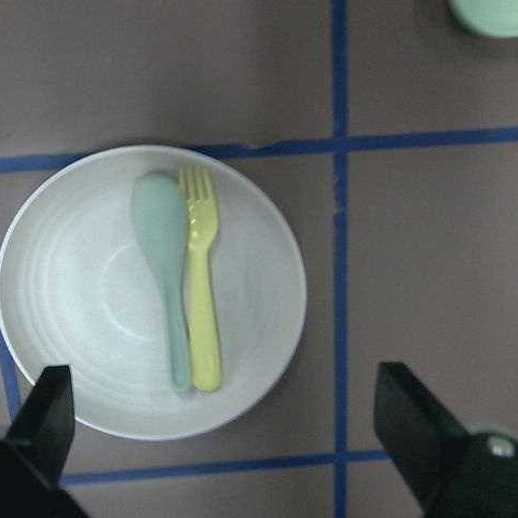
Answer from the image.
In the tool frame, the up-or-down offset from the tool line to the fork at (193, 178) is 2 in up.
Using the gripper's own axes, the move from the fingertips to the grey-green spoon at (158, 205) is 1 in left, 1 in up and 7 in forward.
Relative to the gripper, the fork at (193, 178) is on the left.
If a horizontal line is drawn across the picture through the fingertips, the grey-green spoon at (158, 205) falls above it.
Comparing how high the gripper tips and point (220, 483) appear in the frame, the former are higher.
